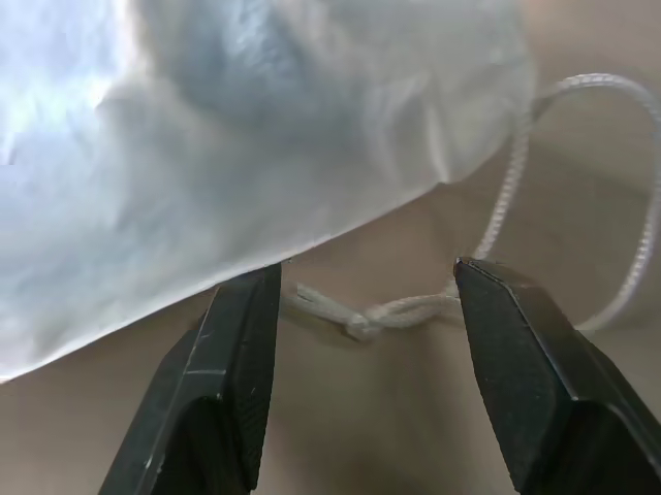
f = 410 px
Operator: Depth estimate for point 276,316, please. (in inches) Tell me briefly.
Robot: 3.3 in, roughly.
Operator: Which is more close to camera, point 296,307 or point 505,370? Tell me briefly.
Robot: Point 505,370, by the look of it.
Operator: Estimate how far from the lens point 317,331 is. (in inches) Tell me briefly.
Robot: 4.2 in, roughly.
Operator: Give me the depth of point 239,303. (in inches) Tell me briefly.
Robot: 2.9 in.
